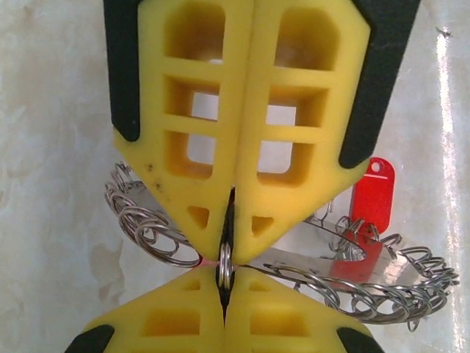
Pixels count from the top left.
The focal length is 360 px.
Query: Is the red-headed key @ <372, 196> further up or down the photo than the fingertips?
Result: Up
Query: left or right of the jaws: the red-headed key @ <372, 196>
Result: Right
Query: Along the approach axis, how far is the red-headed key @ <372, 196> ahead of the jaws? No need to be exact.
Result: 12 centimeters
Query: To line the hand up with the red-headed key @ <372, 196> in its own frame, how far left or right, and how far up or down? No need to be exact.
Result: 9 centimeters right, 5 centimeters down
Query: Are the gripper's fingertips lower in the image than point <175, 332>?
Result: No
